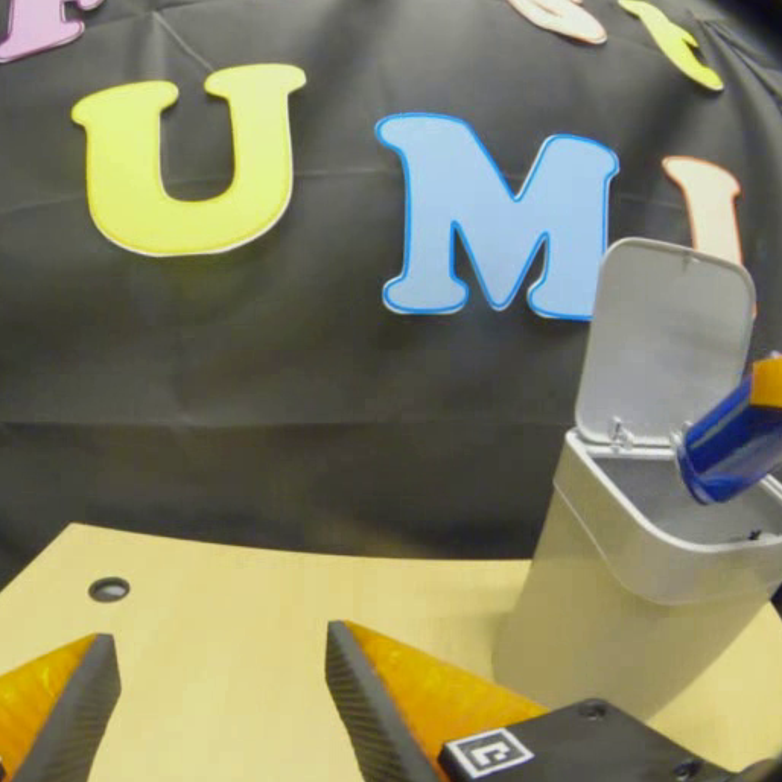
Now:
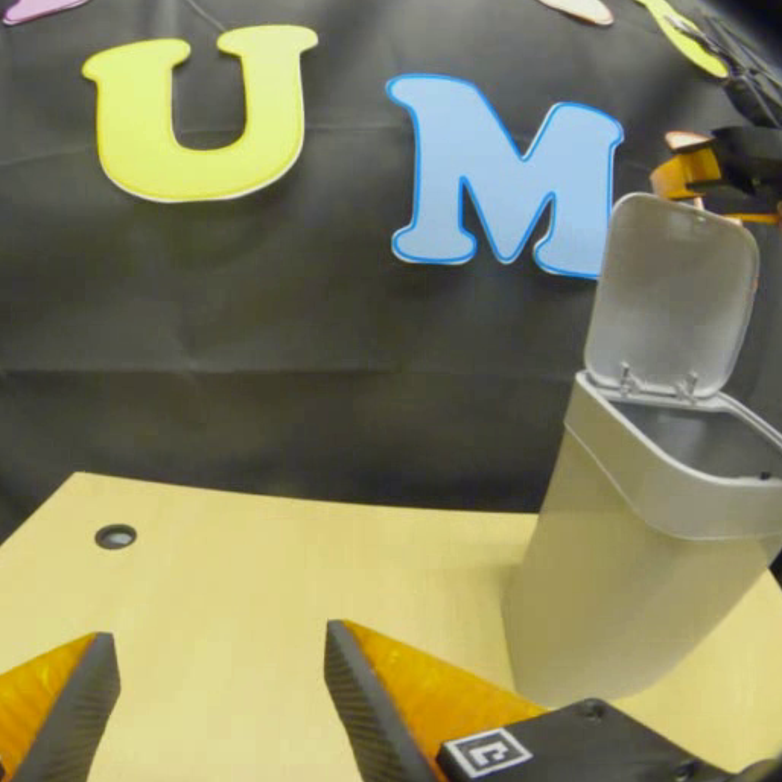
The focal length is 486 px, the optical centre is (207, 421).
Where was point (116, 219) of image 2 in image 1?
[108, 270]
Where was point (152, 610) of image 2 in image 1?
[148, 656]
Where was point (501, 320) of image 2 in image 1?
[495, 367]
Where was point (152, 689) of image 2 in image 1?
[150, 727]
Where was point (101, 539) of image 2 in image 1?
[95, 591]
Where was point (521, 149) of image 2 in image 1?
[513, 189]
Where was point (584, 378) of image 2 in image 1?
[575, 436]
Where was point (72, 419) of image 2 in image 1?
[68, 470]
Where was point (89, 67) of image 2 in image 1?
[78, 111]
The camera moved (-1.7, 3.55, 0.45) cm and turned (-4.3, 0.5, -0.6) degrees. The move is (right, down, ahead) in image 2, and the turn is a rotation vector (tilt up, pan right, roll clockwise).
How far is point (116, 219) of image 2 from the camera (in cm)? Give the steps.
Same point in image 1: (108, 270)
Lens distortion: too large to triangulate
Estimated depth ~ 67.0 cm
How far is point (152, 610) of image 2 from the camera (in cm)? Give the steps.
Same point in image 1: (148, 656)
Lens distortion: too large to triangulate
Estimated depth ~ 52.4 cm
